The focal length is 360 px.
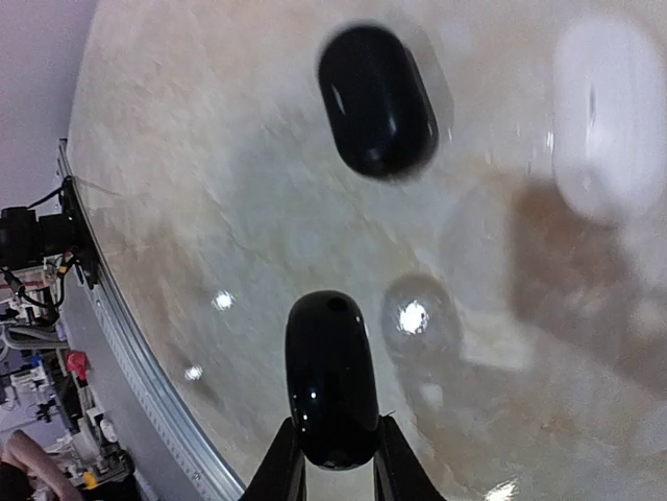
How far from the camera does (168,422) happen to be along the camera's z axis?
0.35 meters

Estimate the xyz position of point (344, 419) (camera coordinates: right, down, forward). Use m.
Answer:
(0.002, 0.039, 0.075)

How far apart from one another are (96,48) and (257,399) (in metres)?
0.49

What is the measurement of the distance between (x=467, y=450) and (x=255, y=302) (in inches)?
5.76

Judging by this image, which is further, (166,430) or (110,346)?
(110,346)

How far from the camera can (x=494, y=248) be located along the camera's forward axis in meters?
0.13

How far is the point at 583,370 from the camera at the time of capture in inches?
4.31

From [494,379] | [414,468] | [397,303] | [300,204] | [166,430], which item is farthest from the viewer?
[166,430]

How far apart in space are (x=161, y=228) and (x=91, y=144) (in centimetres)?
24.2

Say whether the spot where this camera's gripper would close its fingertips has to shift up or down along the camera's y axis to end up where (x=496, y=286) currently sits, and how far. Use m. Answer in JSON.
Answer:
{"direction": "up", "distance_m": 0.038}

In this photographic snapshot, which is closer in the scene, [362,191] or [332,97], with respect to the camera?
[332,97]

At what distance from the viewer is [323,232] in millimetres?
173

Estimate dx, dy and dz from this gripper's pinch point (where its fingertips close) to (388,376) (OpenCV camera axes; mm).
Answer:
(25, 9, 71)

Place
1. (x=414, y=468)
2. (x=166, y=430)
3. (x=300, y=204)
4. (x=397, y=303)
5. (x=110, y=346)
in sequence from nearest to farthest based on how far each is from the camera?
1. (x=414, y=468)
2. (x=397, y=303)
3. (x=300, y=204)
4. (x=166, y=430)
5. (x=110, y=346)

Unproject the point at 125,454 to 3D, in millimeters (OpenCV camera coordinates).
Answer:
(-437, 428, 567)

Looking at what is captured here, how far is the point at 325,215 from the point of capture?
0.562 ft

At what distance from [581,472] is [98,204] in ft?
1.70

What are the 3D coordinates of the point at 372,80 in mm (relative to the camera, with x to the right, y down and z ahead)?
(14, -62, 120)

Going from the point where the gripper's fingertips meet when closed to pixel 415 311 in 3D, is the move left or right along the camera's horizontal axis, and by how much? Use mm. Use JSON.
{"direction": "right", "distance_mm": 34}

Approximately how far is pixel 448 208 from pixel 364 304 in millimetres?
61

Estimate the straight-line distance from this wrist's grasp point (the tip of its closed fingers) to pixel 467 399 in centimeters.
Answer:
7.6

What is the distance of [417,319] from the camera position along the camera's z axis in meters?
0.15

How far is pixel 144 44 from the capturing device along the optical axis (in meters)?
0.27

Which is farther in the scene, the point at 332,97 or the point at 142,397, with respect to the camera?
the point at 142,397

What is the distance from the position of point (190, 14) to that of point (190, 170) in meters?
0.13

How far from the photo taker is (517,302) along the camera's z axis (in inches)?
4.86

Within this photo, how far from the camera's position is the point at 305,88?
0.17 meters
